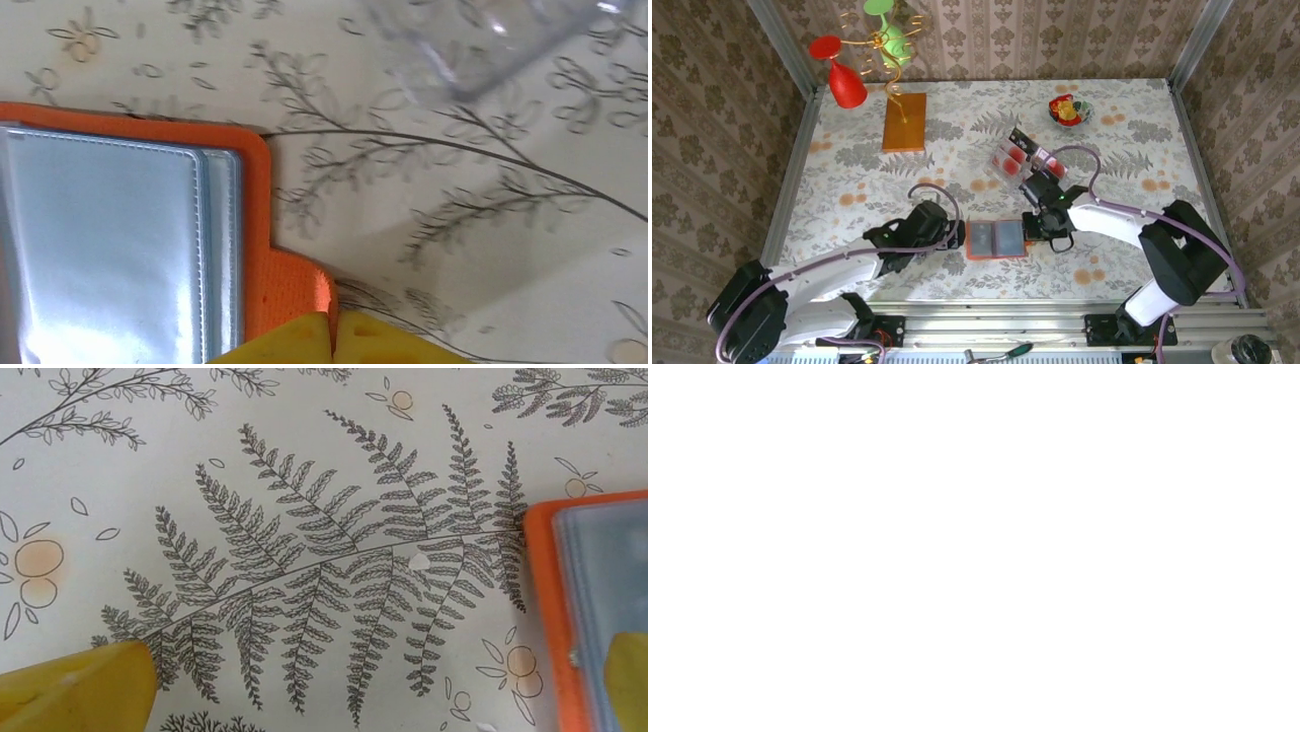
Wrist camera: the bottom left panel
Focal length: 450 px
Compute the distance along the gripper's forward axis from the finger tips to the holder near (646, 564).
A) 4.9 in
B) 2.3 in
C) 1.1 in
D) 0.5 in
B)
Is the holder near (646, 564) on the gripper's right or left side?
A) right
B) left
A)
